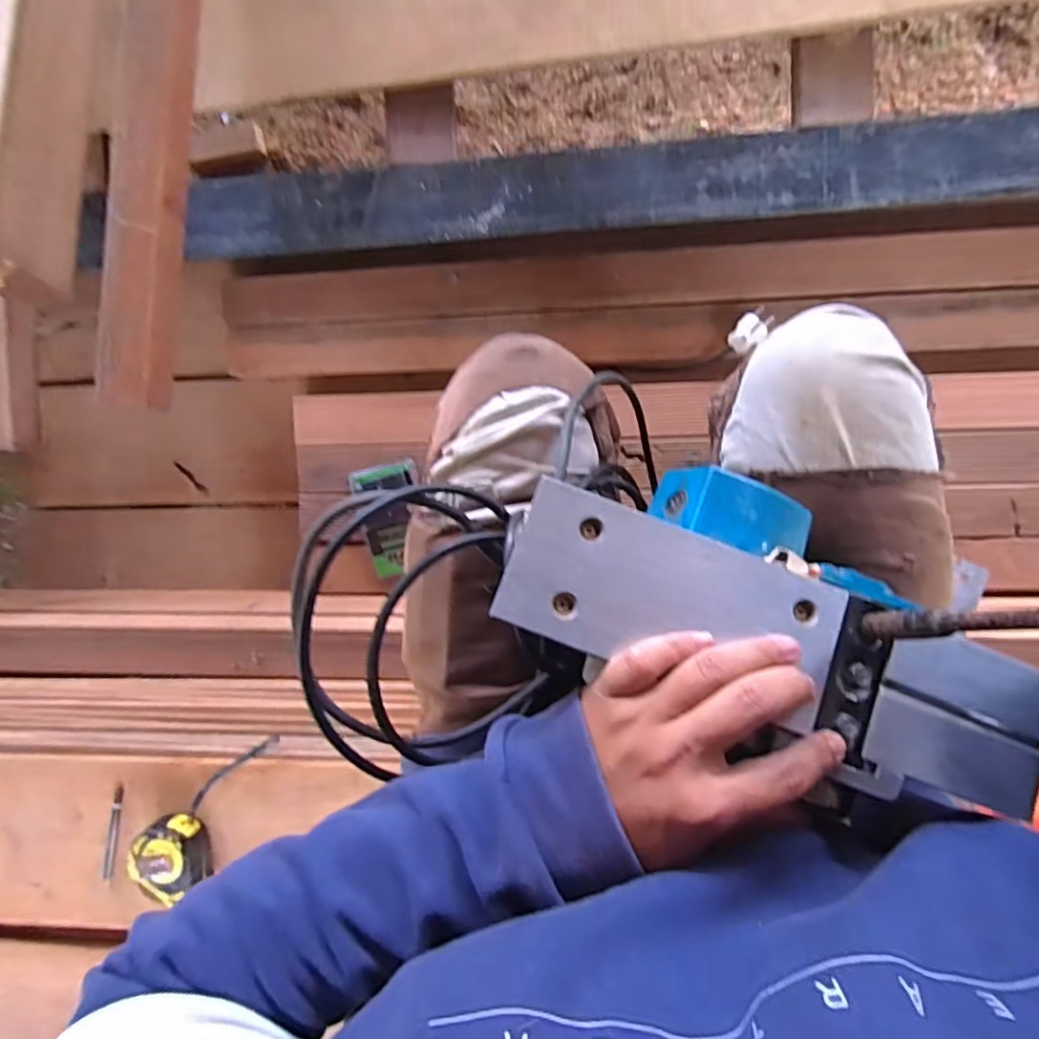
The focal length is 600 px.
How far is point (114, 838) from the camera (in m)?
0.640
